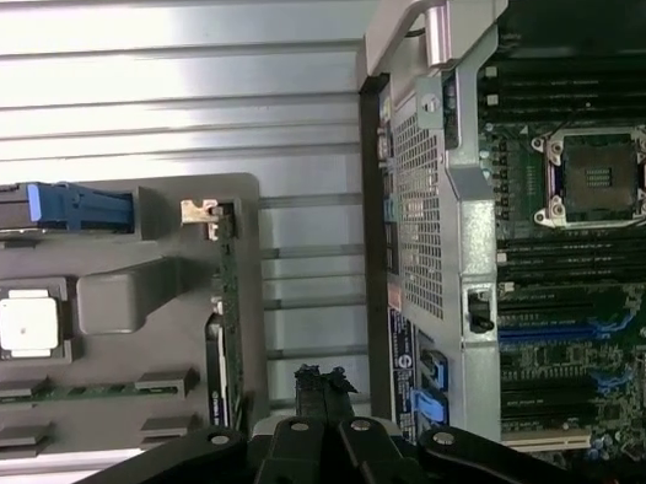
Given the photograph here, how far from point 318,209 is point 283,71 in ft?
0.362

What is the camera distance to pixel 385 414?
0.373 meters

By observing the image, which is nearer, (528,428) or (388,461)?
(388,461)

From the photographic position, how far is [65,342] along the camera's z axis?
34.9cm

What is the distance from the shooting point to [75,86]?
36.3 cm

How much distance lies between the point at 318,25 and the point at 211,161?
0.441 ft

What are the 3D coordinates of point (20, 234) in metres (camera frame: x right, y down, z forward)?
(-0.146, -0.004, 0.225)

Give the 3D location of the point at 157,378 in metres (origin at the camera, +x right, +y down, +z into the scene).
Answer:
(-0.122, 0.101, 0.350)

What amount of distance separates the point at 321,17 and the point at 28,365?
343mm

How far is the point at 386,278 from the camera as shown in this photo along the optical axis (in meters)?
0.366

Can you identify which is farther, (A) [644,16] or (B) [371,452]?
(A) [644,16]

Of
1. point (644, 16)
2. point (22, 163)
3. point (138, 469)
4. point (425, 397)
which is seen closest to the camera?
point (138, 469)

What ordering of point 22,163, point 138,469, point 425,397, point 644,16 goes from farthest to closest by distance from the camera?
point 22,163 → point 644,16 → point 425,397 → point 138,469

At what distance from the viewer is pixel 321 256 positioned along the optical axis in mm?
380

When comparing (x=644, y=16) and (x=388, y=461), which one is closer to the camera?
(x=388, y=461)

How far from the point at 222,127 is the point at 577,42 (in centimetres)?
26.3

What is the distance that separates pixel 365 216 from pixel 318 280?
63 mm

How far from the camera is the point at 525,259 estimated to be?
14.57 inches

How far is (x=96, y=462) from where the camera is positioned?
14.58 inches

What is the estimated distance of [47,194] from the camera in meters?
0.208

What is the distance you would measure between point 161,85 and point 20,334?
214 millimetres

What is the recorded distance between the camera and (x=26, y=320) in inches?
13.44

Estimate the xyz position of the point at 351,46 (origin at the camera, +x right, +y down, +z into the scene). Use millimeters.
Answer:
(22, -152, 376)
